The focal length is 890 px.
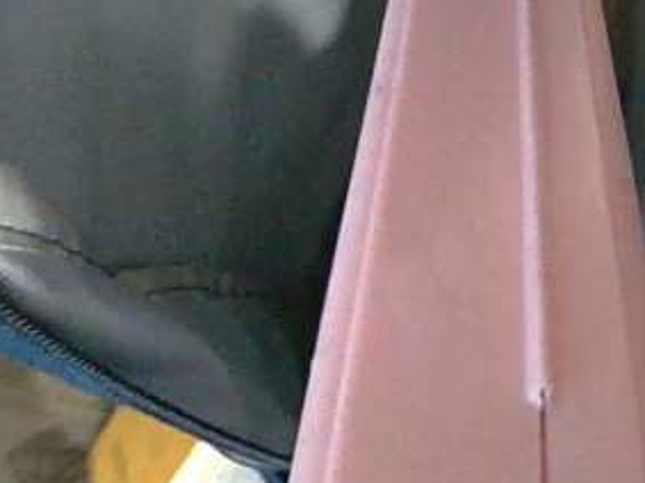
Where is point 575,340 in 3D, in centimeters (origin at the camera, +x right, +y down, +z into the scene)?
(2.2, 0.8, 7.4)

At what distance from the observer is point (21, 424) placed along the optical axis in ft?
2.702

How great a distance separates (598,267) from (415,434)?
0.95 inches

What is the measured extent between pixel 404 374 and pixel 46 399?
32.11 inches

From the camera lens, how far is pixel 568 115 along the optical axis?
0.095m

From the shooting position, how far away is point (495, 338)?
75mm

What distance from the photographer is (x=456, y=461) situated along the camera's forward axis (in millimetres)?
67

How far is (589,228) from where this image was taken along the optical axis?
83 mm

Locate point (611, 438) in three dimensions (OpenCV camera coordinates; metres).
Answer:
(0.023, 0.015, 0.067)

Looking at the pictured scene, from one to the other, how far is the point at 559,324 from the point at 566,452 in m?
0.013

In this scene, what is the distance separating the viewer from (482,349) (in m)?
0.074

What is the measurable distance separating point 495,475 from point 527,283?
2.0 centimetres

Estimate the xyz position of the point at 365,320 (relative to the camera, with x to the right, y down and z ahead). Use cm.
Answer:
(0.4, 0.7, 7.8)

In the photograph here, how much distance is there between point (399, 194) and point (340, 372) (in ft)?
0.071

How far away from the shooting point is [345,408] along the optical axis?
72 mm

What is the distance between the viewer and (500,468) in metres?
0.066

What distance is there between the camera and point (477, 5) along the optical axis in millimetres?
114
